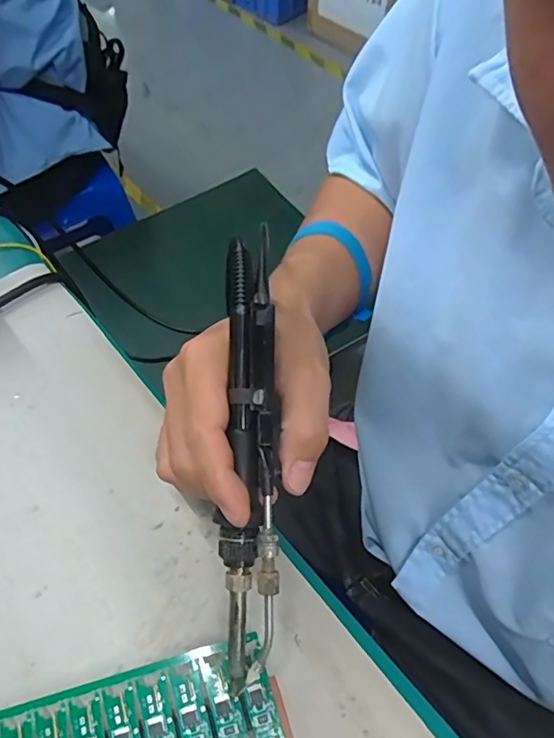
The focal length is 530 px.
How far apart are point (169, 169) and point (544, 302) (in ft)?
5.492

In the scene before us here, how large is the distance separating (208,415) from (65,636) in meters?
0.154

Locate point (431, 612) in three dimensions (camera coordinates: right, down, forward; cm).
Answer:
(11.6, 18.4, 38.0)

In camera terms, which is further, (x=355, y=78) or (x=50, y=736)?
(x=355, y=78)

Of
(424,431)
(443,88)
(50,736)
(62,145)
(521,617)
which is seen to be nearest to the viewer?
(50,736)

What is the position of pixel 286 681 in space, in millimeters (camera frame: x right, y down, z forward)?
(5, 163, 253)

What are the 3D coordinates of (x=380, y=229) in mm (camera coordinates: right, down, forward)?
(76, -99, 418)

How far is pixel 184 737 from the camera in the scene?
0.228 meters

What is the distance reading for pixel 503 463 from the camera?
1.045ft

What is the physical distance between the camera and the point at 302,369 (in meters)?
0.266

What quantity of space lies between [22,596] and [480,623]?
1.030 ft

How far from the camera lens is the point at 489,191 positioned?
10.83 inches

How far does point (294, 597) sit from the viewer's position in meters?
0.276

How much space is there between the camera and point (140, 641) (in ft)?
0.872

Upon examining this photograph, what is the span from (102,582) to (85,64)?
85.7cm

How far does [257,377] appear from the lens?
252 mm

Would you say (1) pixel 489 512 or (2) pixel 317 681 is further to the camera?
(1) pixel 489 512

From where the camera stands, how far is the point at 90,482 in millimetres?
320

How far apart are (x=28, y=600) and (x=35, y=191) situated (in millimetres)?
777

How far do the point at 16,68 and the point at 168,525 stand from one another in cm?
77.6

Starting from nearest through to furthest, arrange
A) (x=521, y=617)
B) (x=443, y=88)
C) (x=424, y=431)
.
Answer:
(x=443, y=88)
(x=521, y=617)
(x=424, y=431)

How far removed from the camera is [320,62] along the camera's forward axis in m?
2.011

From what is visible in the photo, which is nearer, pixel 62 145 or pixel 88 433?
pixel 88 433
